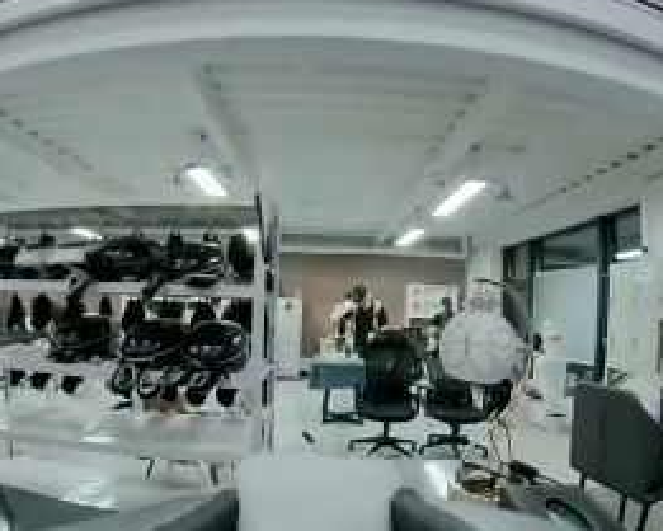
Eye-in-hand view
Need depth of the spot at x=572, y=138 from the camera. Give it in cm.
about 293.2 centimeters
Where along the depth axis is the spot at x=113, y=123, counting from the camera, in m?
about 2.869 meters
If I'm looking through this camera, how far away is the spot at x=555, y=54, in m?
about 1.720 meters
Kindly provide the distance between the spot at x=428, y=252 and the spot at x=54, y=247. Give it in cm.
about 471.7 centimeters
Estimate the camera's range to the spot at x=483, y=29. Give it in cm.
about 171.6 centimeters
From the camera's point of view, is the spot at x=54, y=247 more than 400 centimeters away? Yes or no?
no
